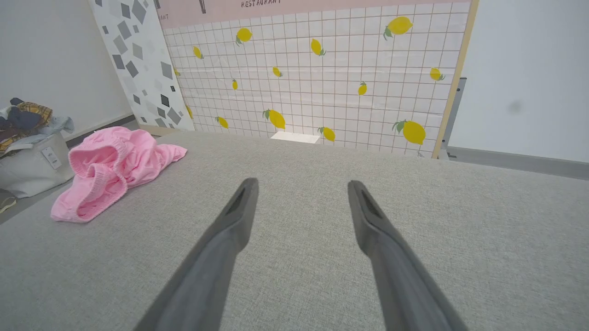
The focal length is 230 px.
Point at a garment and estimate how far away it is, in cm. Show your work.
Pixel: (115, 170)
Opposite edges: (88, 136), (125, 193)
Apparent span = √((125 − 88)² + (193 − 136)²) = 68 px
True span ≈ 10.9 cm
Depth = focal length × true span ÷ apparent span = 230 × 10.9 ÷ 68 = 36.9 cm
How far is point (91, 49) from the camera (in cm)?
149.8
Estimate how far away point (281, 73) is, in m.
0.941
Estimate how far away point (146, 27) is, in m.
1.097
